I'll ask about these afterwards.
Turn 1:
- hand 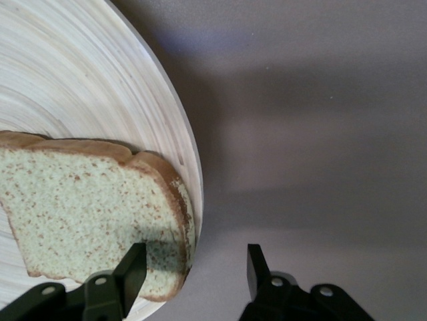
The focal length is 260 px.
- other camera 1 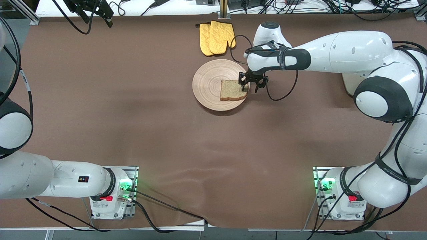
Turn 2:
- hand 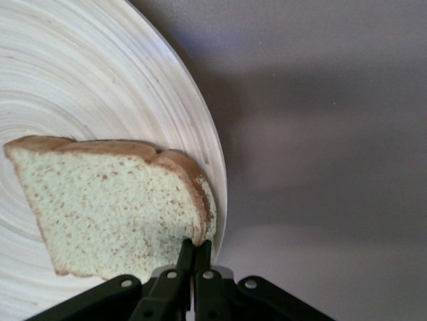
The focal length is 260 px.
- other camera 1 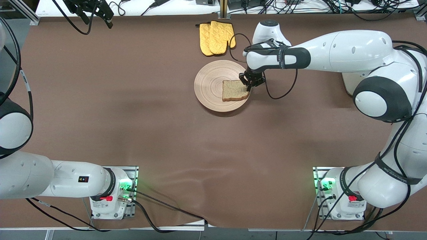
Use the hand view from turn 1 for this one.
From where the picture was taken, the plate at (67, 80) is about 15.1 cm away.
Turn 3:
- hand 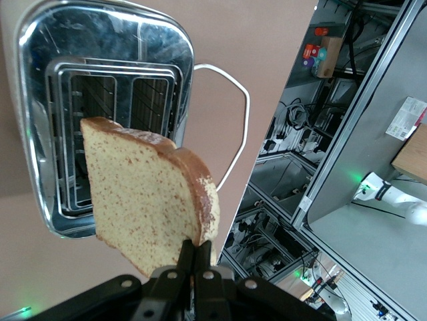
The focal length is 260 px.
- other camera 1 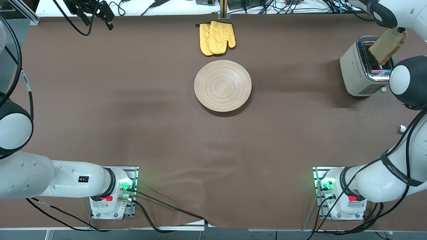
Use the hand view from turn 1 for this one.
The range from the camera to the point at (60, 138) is 17.3 cm.
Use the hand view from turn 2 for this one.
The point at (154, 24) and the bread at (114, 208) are 12.0 cm apart.
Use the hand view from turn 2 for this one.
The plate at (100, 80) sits 16.0 cm from the camera.
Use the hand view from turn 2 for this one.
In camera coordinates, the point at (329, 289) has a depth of 24.6 cm.
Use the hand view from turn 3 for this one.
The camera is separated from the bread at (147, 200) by 17.4 cm.
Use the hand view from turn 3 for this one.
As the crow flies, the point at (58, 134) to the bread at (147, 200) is 11.3 cm.
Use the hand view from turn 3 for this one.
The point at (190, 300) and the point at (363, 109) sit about 119.3 cm from each other.
